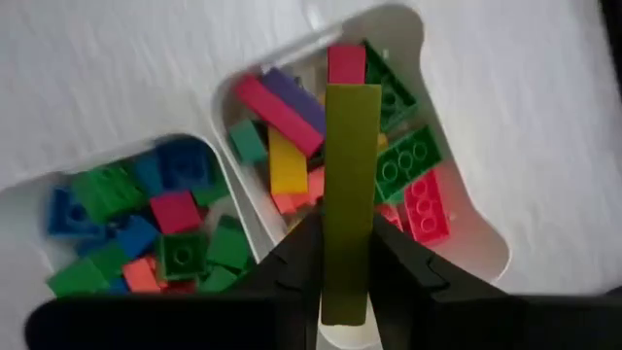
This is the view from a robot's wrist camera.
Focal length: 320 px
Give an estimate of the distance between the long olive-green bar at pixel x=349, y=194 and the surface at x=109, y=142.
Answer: Approx. 241 millimeters.
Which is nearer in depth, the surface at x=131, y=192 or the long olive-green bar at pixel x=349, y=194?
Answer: The long olive-green bar at pixel x=349, y=194.
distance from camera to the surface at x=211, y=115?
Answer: Approx. 179 millimeters.
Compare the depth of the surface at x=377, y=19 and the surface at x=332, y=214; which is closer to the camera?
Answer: The surface at x=332, y=214.
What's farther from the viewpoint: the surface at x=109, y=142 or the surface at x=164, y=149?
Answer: The surface at x=109, y=142.
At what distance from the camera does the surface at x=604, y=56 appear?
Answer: Approx. 280 millimeters.
